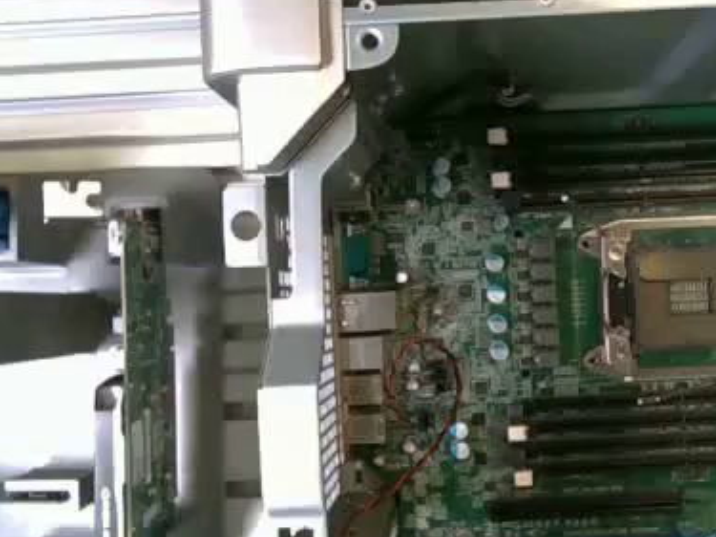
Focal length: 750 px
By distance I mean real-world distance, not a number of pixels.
Measure the spot at (695, 14) to the spot at (499, 157), straight line. Reply in plain English.
Answer: Taking depth into account, the spot at (695, 14) and the spot at (499, 157) are 12.5 cm apart.
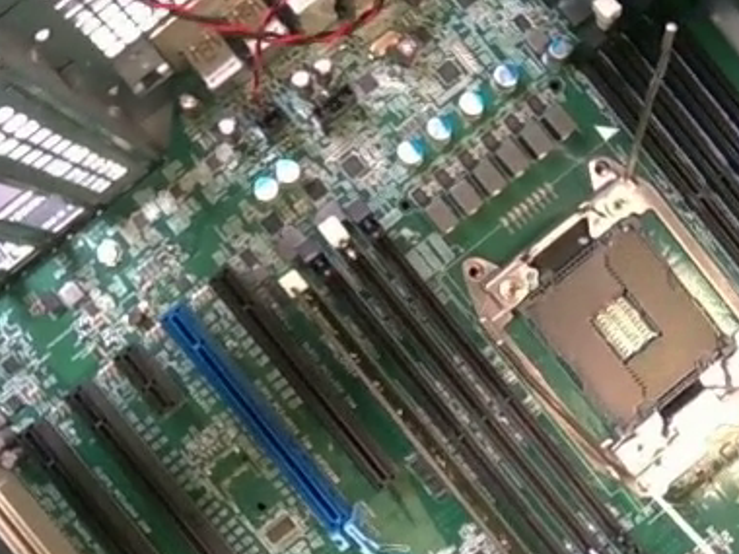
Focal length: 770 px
Measure the spot at (18, 22) to the spot at (452, 498), straight line. Reply in plain English.
Answer: Taking depth into account, the spot at (18, 22) and the spot at (452, 498) are 19.1 cm apart.
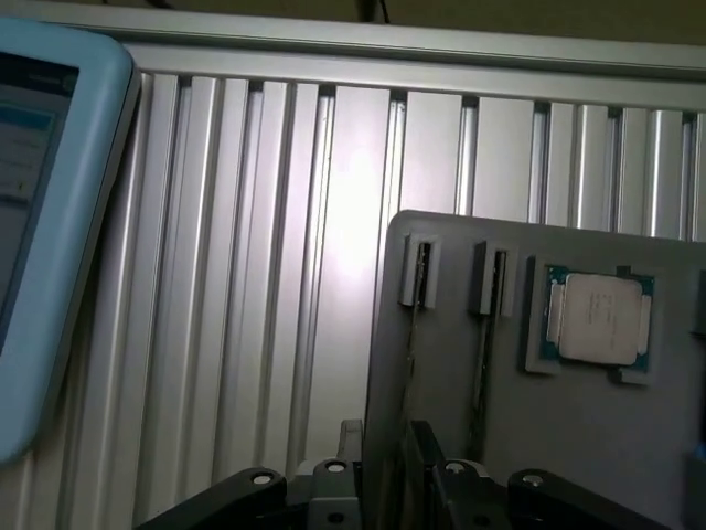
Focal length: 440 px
Measure the spot at (241, 460) to the spot at (523, 158), straight line. Reply in plain English.
Answer: Taking depth into account, the spot at (241, 460) and the spot at (523, 158) are 22.1 cm apart.
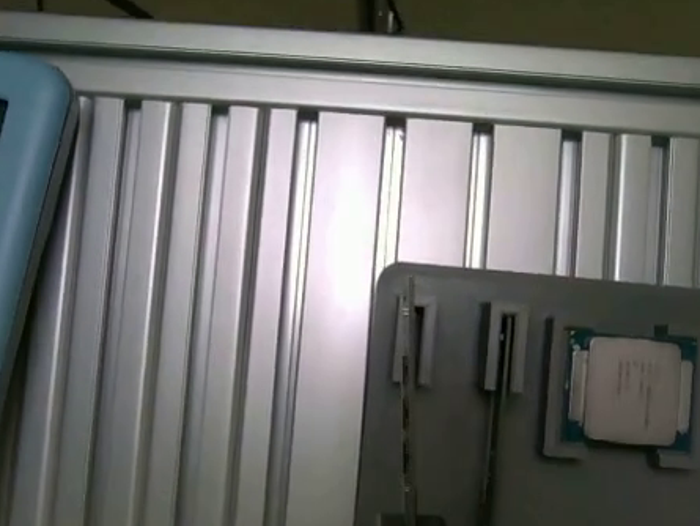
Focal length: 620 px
Measure the spot at (93, 70) to the spot at (367, 19), straight line. Reply in plain English.
Answer: Taking depth into account, the spot at (93, 70) and the spot at (367, 19) are 33.6 cm apart.
